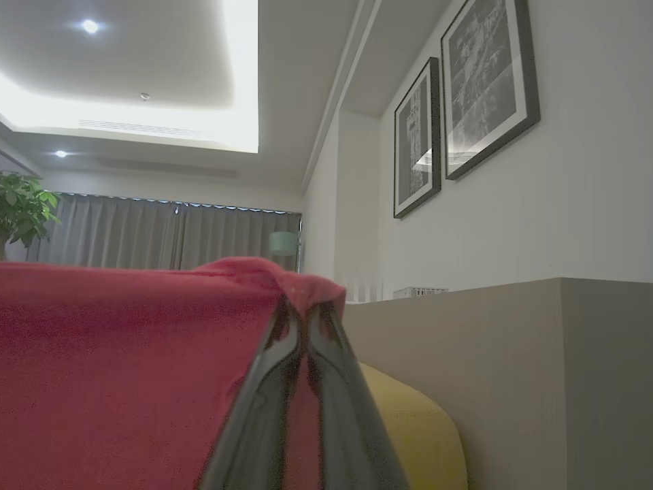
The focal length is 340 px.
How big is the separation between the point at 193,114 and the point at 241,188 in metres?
1.255

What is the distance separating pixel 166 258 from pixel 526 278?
3.694m

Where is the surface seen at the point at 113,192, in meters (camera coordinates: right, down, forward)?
(-2.504, -0.627, 3.802)

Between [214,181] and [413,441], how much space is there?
396.3cm

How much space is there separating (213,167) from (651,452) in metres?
3.875

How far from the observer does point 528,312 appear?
54.8 cm

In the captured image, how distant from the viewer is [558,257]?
32.67 inches

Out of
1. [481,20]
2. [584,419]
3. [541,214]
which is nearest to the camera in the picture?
[584,419]

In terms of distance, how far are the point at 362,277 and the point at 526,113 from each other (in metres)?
1.257

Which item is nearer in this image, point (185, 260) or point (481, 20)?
point (481, 20)

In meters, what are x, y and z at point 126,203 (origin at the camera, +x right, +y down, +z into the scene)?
(-2.364, -0.492, 3.828)

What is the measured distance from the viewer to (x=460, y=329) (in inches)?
28.53

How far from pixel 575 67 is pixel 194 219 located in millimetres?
3789

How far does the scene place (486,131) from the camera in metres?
1.127

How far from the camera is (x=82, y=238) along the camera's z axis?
3.628 m

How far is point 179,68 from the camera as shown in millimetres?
2397

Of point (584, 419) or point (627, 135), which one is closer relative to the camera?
point (584, 419)

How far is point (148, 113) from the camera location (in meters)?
2.948

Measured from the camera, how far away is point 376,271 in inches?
81.28

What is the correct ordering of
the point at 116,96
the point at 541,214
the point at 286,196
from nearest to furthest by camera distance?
the point at 541,214 < the point at 116,96 < the point at 286,196

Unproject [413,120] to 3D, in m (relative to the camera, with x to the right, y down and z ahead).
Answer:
(0.420, -0.609, 1.725)

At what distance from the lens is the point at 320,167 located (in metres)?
2.941

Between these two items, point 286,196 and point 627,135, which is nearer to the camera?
point 627,135
